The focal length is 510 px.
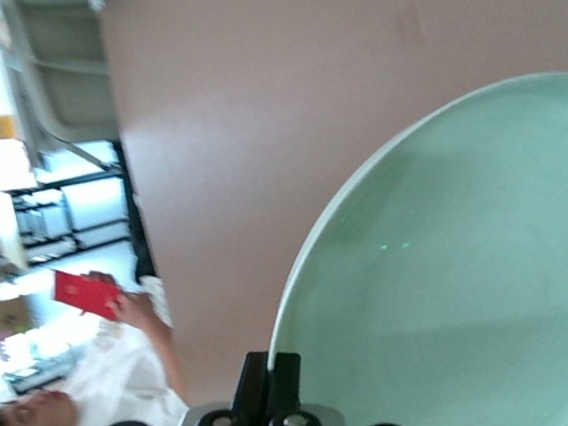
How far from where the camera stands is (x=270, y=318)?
0.688 metres

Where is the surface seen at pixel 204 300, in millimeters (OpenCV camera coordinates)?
(-131, 145, 862)

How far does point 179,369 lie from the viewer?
106.6cm

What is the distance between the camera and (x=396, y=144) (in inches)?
5.97

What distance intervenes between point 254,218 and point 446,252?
48.3cm

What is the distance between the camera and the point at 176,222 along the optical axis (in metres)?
0.871

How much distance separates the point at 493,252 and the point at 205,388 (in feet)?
2.856

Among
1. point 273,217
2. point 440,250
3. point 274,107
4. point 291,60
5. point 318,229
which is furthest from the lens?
point 273,217

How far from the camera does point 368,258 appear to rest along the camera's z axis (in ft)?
0.564

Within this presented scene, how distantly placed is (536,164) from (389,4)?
0.869 feet

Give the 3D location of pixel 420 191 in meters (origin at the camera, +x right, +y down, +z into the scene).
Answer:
(0.045, -0.007, 0.166)

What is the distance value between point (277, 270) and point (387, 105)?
28.6cm

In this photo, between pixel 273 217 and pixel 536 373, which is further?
pixel 273 217

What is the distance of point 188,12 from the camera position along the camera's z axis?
2.133 ft

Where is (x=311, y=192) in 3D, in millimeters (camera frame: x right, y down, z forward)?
(30, -22, 540)

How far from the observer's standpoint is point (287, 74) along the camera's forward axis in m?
0.519

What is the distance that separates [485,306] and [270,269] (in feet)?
1.556

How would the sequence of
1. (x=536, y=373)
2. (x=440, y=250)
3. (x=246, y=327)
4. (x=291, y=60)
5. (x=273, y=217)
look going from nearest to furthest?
(x=440, y=250) → (x=536, y=373) → (x=291, y=60) → (x=273, y=217) → (x=246, y=327)

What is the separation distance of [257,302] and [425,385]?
0.525 m

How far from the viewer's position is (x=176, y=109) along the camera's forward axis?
2.475 ft

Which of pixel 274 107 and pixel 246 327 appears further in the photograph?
pixel 246 327

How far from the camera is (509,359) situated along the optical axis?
7.87 inches
